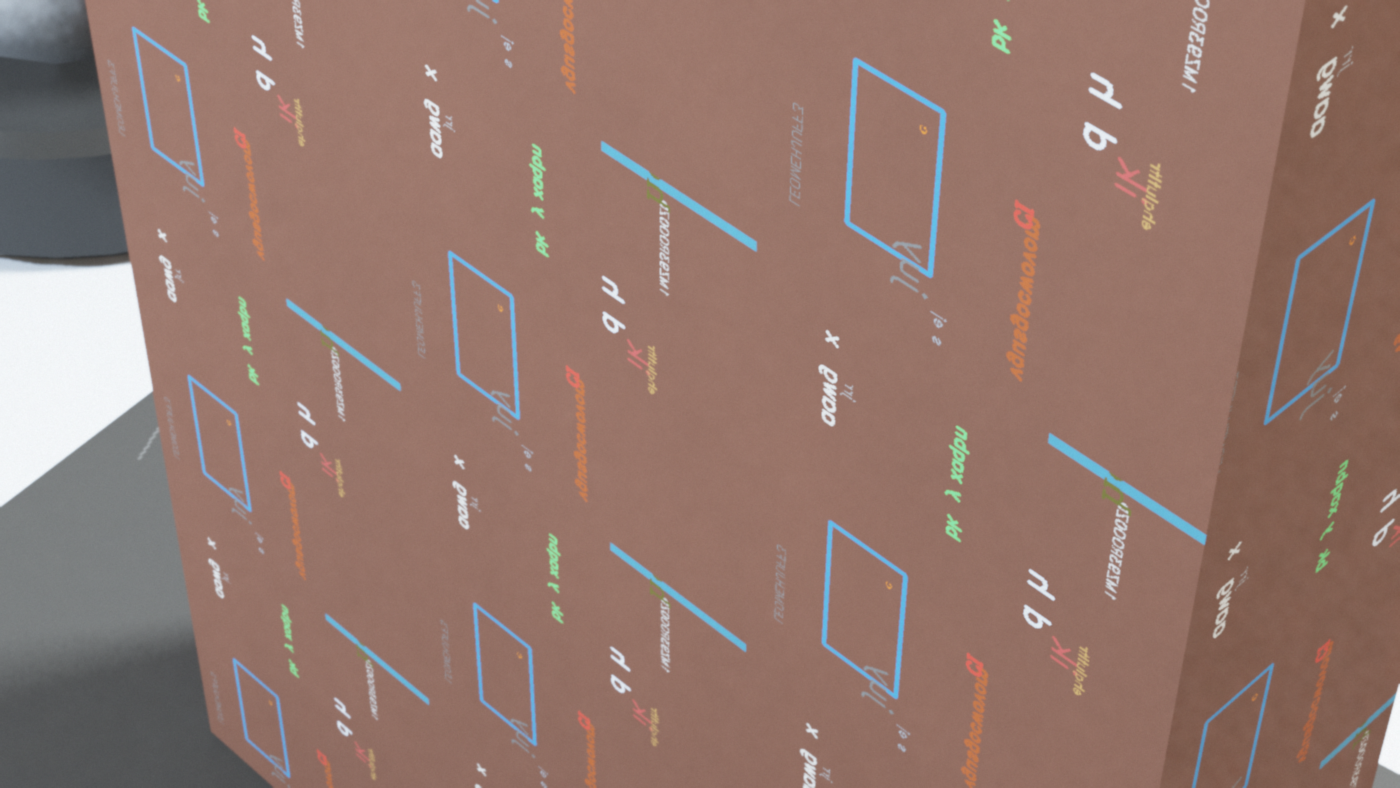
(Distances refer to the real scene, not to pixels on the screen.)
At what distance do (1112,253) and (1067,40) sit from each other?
2.3cm

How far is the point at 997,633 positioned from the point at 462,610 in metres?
0.12

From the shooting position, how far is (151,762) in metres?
0.52

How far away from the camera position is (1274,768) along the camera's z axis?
343mm

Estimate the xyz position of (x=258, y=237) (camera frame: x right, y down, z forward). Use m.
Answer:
(-0.063, -0.022, 0.413)

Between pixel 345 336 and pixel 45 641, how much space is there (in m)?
0.17

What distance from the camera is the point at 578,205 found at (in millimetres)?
346

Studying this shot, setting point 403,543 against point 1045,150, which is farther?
point 403,543

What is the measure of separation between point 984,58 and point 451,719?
0.655 feet

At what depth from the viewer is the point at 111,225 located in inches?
24.27

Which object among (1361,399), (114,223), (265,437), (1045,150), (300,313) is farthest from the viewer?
(114,223)

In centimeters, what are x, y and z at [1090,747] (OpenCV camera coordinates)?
(4.4, 4.0, 32.4)

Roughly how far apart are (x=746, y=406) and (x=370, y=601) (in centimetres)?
12.5

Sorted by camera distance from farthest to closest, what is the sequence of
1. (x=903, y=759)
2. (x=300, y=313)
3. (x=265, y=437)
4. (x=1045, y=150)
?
(x=265, y=437) > (x=300, y=313) > (x=903, y=759) > (x=1045, y=150)

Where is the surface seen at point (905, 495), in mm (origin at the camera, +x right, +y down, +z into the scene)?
(23, 11, 325)

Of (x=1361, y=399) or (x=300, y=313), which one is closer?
(x=1361, y=399)

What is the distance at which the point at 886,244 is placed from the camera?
0.999 ft

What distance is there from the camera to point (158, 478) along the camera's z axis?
577 mm

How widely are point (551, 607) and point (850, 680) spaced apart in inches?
2.49

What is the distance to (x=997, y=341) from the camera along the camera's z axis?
0.981 ft

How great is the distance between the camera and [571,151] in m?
0.34

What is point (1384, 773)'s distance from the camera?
52.4cm
